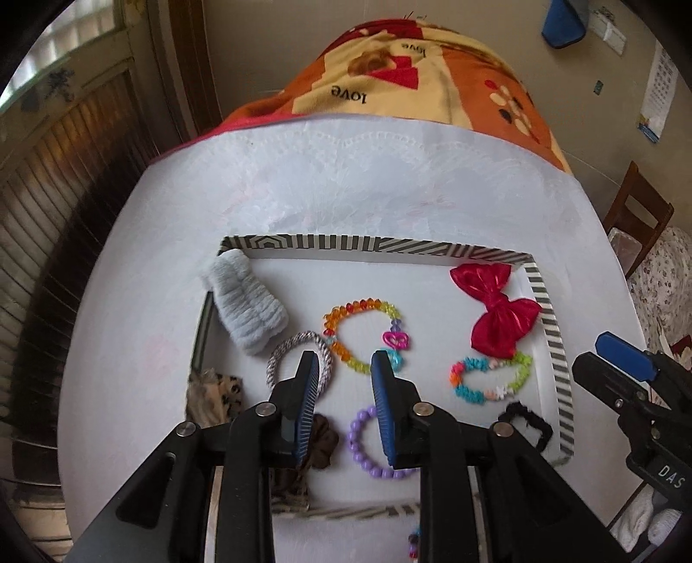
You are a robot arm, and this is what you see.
### How far is the patterned blanket at (415, 74) to the striped-rim box at (549, 321)?
404 millimetres.

### How far off is the leopard-print scrunchie at (214, 396) from whoever took this picture?
165 millimetres.

### Would you say the silver scrunchie at (272, 363) is behind the brown scrunchie at (322, 442), depth-wise, from the camera's view?
Yes.

### Depth of the black scrunchie at (531, 419) from the viewer?
183 millimetres.

### Estimate the distance between the camera and the striped-rim box at (549, 321).
215 millimetres.

### Estimate the camera's range to the patterned blanket at (415, 74).
313 millimetres.

### between the surface at (232, 124) and the red bow at (498, 308) which is further from camera
The surface at (232, 124).

